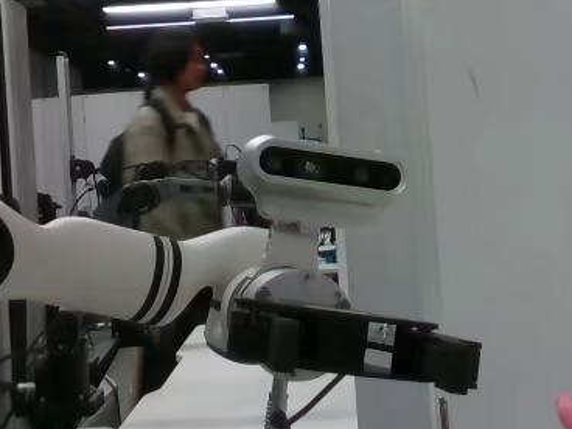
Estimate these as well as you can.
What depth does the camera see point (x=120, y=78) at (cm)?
Looks like 704.1cm.
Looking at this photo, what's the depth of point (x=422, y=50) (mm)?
840mm or so.
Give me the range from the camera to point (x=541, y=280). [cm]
It's 84.0cm away.
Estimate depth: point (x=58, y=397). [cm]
Approximately 190.7cm.
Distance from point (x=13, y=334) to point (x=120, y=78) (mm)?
approx 5341mm
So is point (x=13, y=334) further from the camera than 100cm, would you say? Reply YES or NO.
YES
